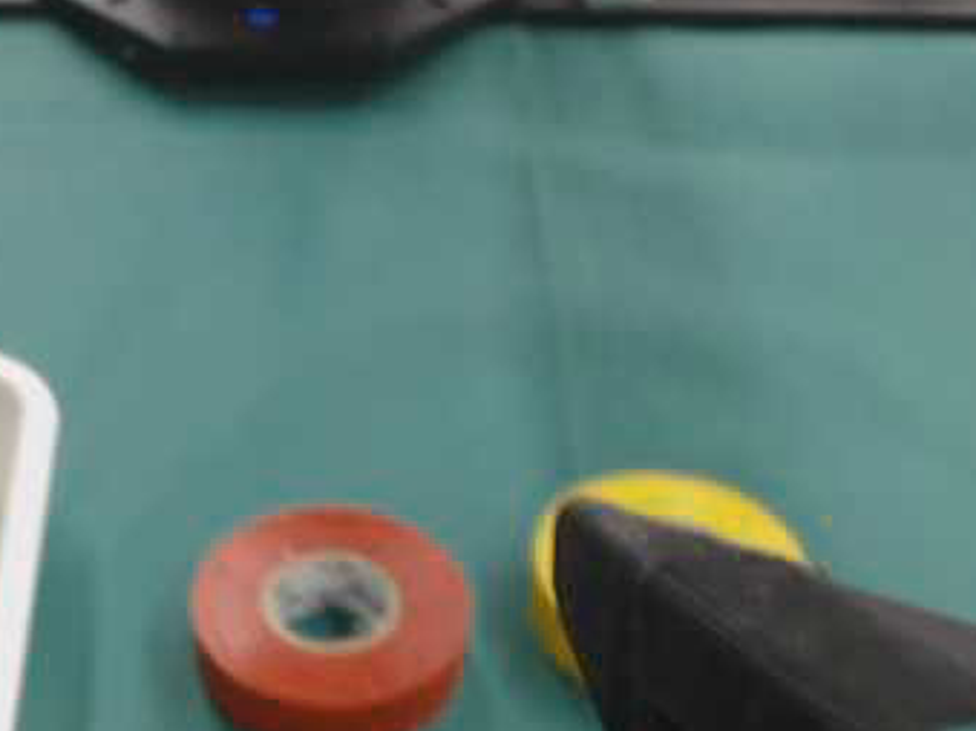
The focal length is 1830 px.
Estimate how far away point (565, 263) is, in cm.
63.6
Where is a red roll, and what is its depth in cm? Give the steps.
Position in the image: (326, 611)
Opposite edges: (194, 628), (467, 628)
Apparent span = 467 - 194 = 273 px
Real span ≈ 7.1 cm
Distance from the camera = focal length · real span / apparent span = 1830 · 7.1 / 273 = 47.6 cm
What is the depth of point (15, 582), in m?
0.46
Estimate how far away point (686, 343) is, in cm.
60.3
